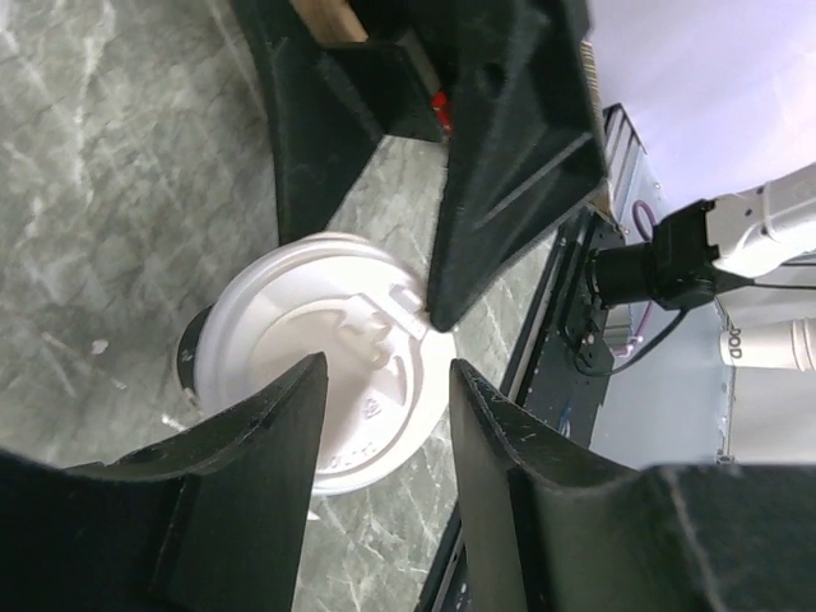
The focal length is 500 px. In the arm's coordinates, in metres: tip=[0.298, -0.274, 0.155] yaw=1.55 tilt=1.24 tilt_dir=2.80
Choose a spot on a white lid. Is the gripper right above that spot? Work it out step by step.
White lid: pixel (329, 293)
Where the gripper would land: (333, 374)
Offset right in the picture ≈ -0.008 m
Offset up in the picture ≈ 0.026 m
Picture right, in the arm's axes = (cos(yaw), sin(yaw)) = (cos(1.55), sin(1.55)) = (0.021, 1.000)
Picture up, in the arm's axes = (-sin(yaw), cos(yaw)) = (-1.000, 0.021)
Move = offset right * picture right + offset up * picture up = -0.008 * (0.021, 1.000) + 0.026 * (-1.000, 0.021) = (-0.026, -0.007) m
Target = tip + move = (0.298, -0.274) + (-0.026, -0.007) = (0.272, -0.281) m
Length of the move = sqrt((-0.026)^2 + (-0.007)^2) = 0.027 m
Lined up (within 0.02 m)? 0.027 >= 0.02, so no
